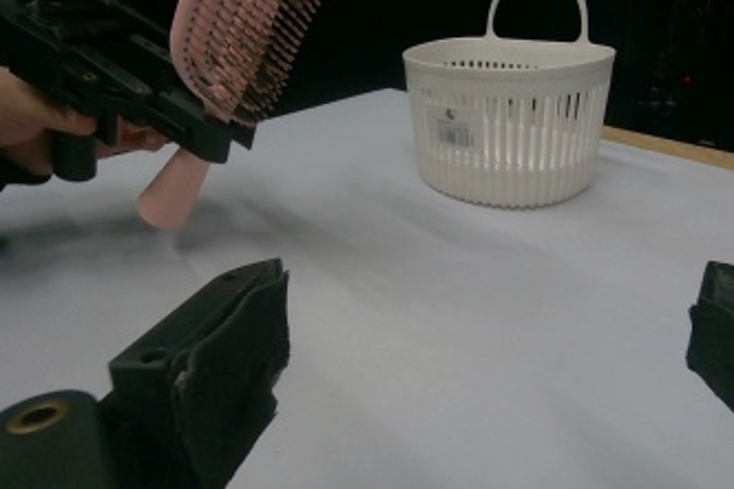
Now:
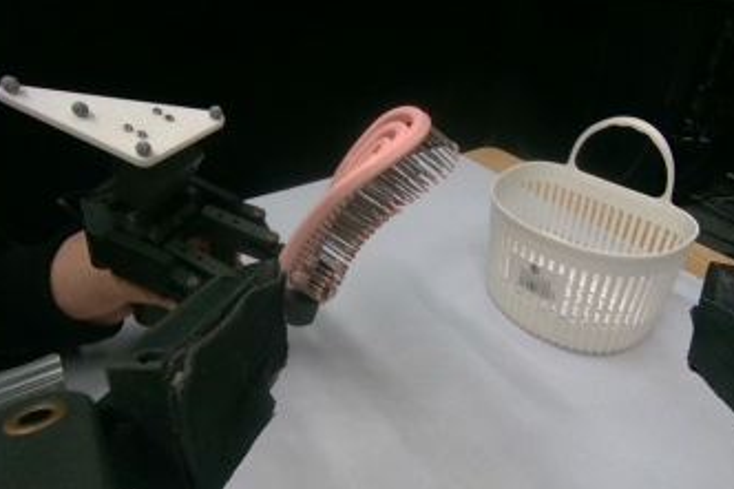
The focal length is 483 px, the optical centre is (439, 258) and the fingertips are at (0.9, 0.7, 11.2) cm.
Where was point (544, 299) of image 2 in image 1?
[466, 149]
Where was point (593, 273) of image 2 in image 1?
[515, 99]
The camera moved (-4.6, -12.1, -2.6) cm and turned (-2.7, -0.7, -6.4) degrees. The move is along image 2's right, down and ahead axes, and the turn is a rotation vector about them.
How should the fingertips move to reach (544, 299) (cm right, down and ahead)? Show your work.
In image 1: (466, 149)
Lens distortion: small
With the camera's turn undone = (466, 149) rotated by (2.7, 0.7, 6.4) degrees = (486, 129)
Disparity in y = 129 − 299 = -170 px
Pixels from centre = 129 − 258 = -129 px
Depth = (focal length × move down − pixels from centre × move ahead) ÷ disparity = (483 × (-12.1) − (-129) × (-2.6)) ÷ (-170) = (-5844.3 − 335.4) ÷ (-170) = -6179.7 ÷ (-170) = 36.4 cm
Right of the camera = (x − centre x) × depth ÷ focal length = (544 − 439) × 36.4 ÷ 483 = 7.9 cm
Down from the camera = (y − centre y) × depth ÷ focal length = (299 − 258) × 36.4 ÷ 483 = 3.1 cm
Offset = (right, down, depth) − fingertips = (7.9, 3.1, 36.4) − (0.9, 0.7, 11.2) = (7.0, 2.4, 25.2) cm
Would the fingertips close on that exact spot? no
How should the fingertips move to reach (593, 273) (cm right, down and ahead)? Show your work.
In image 1: (515, 99)
Lens distortion: small
With the camera's turn undone = (515, 99) rotated by (2.7, 0.7, 6.4) degrees = (541, 83)
Disparity in y = 83 − 273 = -190 px
Pixels from centre = 83 − 258 = -175 px
Depth = (focal length × move down − pixels from centre × move ahead) ÷ disparity = (483 × (-12.1) − (-175) × (-2.6)) ÷ (-190) = (-5844.3 − 455) ÷ (-190) = -6299.3 ÷ (-190) = 33.2 cm
Right of the camera = (x − centre x) × depth ÷ focal length = (593 − 439) × 33.2 ÷ 483 = 10.6 cm
Down from the camera = (y − centre y) × depth ÷ focal length = (273 − 258) × 33.2 ÷ 483 = 1.0 cm
Offset = (right, down, depth) − fingertips = (10.6, 1.0, 33.2) − (0.9, 0.7, 11.2) = (9.7, 0.3, 22.0) cm
Would the fingertips close on that exact spot? no
